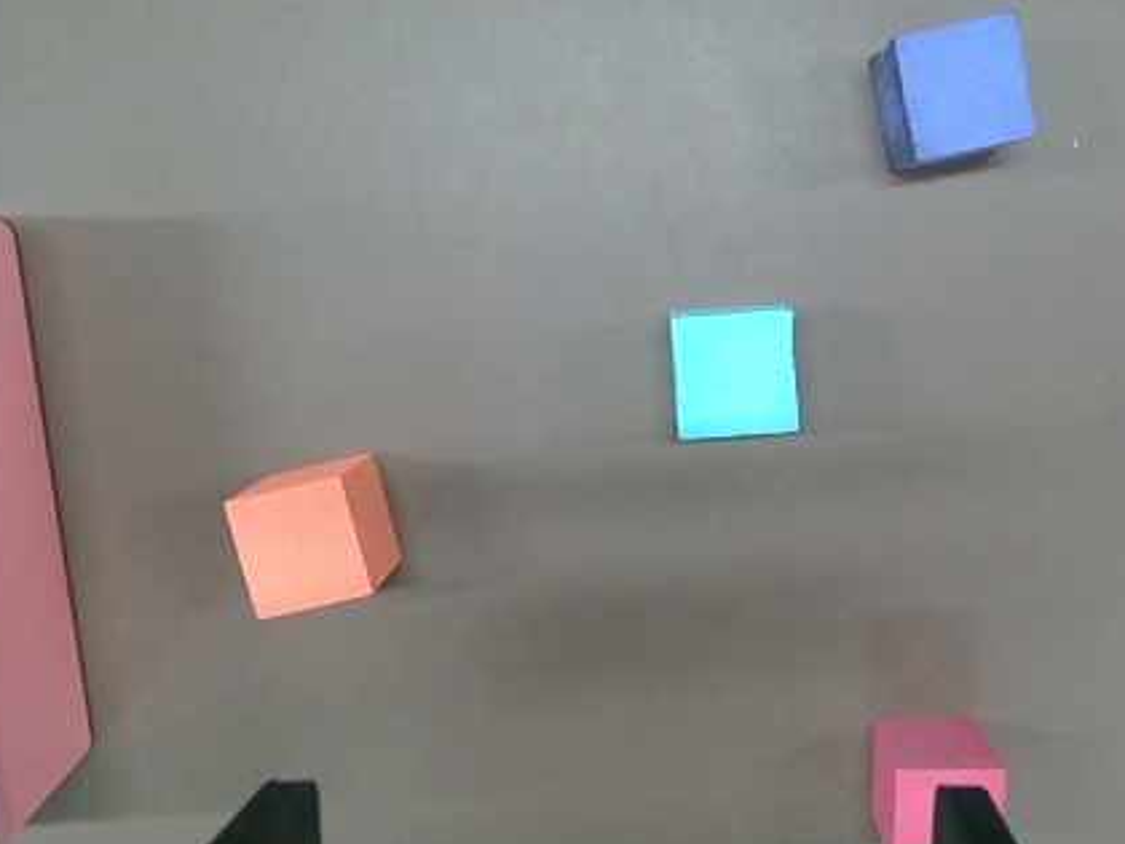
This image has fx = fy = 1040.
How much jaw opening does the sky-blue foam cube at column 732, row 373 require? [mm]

59 mm

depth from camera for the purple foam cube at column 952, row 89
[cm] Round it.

48 cm

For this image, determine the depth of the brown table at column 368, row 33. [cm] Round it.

53 cm

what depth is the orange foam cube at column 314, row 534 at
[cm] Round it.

51 cm

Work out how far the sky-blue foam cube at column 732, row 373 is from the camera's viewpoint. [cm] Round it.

50 cm

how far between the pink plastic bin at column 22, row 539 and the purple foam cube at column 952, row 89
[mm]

510 mm

